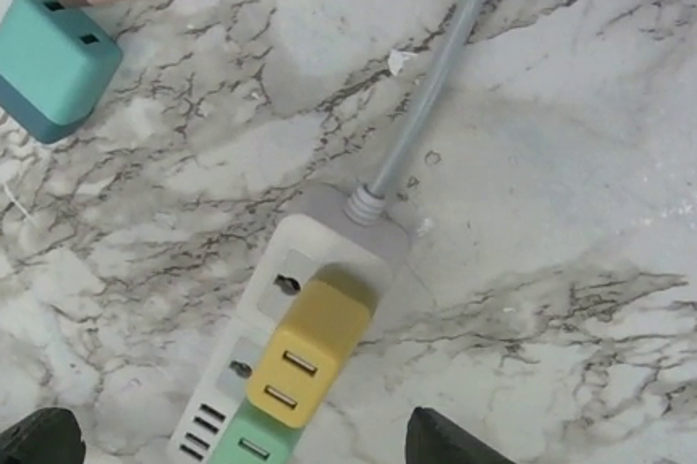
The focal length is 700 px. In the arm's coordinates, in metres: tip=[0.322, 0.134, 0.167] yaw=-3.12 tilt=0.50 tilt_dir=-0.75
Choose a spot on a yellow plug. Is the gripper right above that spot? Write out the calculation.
Yellow plug: pixel (319, 332)
Going straight down, the gripper lands at: (390, 202)
Gap right in the picture ≈ -0.008 m
Gap up in the picture ≈ -0.025 m
Picture right, in the arm's axes = (cos(yaw), sin(yaw)) = (cos(-3.12), sin(-3.12)) = (-1.000, -0.022)
Picture up, in the arm's axes = (-sin(yaw), cos(yaw)) = (0.022, -1.000)
Move = gap right * picture right + gap up * picture up = -0.008 * (-1.000, -0.022) + (-0.025) * (0.022, -1.000) = (0.007, 0.025) m
New position = tip + move = (0.322, 0.134) + (0.007, 0.025) = (0.329, 0.159) m
Distance to move = sqrt(0.007^2 + 0.025^2) = 0.026 m
Lined up (within 0.02 m)? 0.026 >= 0.02, so no
